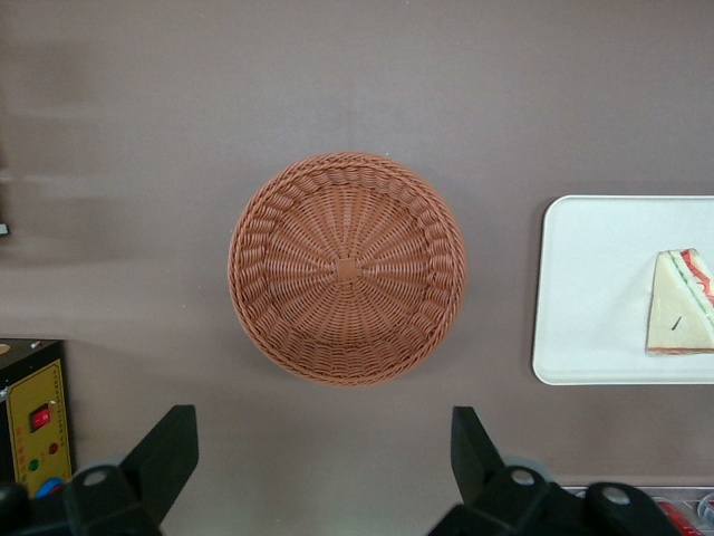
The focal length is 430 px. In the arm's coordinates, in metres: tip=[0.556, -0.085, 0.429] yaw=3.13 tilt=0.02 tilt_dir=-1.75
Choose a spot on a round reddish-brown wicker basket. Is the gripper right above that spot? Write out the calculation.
Round reddish-brown wicker basket: at (348, 259)
Spot straight below the gripper: (348, 267)
Gap right in the image ~ 0.000 m
Gap up in the image ~ 0.010 m
Image right, in the arm's axes = (cos(yaw), sin(yaw)) = (cos(3.13), sin(3.13)) = (-1.000, 0.012)
Image up, in the arm's axes = (-sin(yaw), cos(yaw)) = (-0.012, -1.000)
Move = gap right * image right + gap up * image up = 0.000 * (-1.000, 0.012) + 0.010 * (-0.012, -1.000) = (0.000, -0.010) m
Goal = tip + move = (0.556, -0.085) + (0.000, -0.010) = (0.556, -0.095) m
Length of the move = sqrt(0.000**2 + (-0.010)**2) = 0.010 m
Lined up (within 0.02 m)? 0.010 < 0.02, so yes
